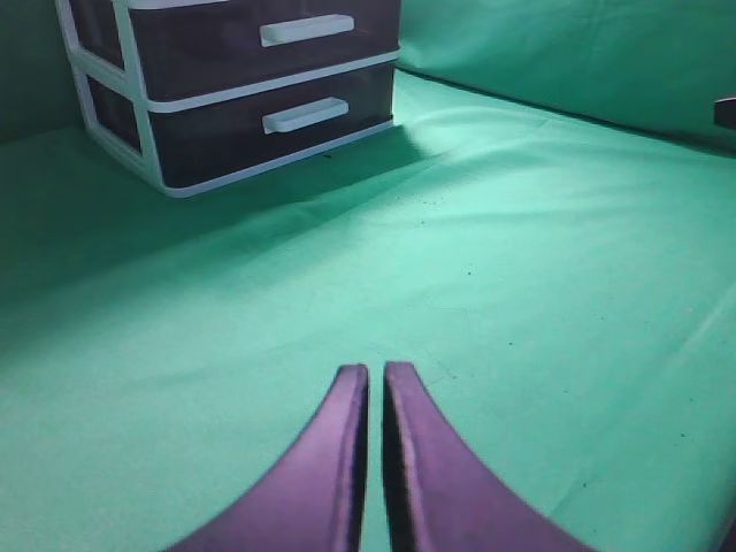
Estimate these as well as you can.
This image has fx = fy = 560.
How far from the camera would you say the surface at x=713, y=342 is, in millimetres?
Roughly 441 mm.
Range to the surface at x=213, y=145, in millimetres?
Roughly 604 mm.
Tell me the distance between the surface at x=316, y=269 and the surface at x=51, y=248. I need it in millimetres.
Roughly 239 mm.
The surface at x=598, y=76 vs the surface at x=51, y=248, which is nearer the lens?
The surface at x=51, y=248.
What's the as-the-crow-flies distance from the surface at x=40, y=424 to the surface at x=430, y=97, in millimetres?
Roughly 723 mm.
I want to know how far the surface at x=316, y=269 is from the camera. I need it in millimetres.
Roughly 502 mm.
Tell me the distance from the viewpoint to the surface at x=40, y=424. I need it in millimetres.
Roughly 353 mm.
